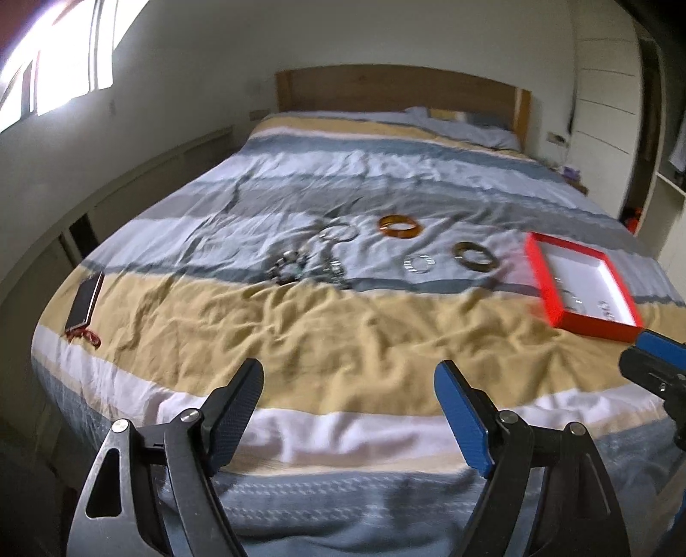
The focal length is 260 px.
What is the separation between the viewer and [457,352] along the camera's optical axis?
0.249 metres

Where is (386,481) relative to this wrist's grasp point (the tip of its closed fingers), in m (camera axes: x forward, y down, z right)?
(0.026, 0.105, 0.028)

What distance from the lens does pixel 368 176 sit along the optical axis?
672mm

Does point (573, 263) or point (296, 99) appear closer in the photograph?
point (573, 263)

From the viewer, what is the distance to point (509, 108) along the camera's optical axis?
1.300 m

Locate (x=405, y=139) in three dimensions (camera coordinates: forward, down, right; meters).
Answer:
(1.141, -0.756, 0.285)

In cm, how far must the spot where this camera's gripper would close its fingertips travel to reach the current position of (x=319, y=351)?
14.1

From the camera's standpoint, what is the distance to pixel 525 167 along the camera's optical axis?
3.153 feet

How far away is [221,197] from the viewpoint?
588 millimetres

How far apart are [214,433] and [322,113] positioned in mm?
1721

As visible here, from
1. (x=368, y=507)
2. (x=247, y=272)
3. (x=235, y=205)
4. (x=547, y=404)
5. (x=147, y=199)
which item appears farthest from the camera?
(x=147, y=199)

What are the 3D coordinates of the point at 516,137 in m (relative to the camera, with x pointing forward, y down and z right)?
(1.278, -1.027, 1.120)

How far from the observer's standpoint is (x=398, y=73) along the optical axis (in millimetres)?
1322

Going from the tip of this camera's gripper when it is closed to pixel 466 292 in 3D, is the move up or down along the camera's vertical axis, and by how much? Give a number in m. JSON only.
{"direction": "up", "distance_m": 0.033}

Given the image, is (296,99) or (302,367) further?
(296,99)

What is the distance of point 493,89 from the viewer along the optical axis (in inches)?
49.16

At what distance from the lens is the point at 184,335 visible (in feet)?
0.929

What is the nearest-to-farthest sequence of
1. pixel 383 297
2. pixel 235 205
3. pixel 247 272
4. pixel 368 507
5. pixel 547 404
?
pixel 368 507
pixel 547 404
pixel 383 297
pixel 247 272
pixel 235 205

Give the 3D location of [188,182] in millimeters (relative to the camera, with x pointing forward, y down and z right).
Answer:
(1395, -718, -1055)

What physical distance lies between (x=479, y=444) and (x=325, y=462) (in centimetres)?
16.6

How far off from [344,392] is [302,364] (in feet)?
0.183

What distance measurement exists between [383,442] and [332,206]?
1.486ft

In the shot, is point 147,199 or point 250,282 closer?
point 250,282

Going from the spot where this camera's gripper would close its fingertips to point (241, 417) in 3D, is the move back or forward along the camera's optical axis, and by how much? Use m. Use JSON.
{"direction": "back", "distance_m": 0.045}

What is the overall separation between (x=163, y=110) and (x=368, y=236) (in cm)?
155.4

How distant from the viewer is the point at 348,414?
211mm

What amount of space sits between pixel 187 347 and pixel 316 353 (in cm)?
16.2
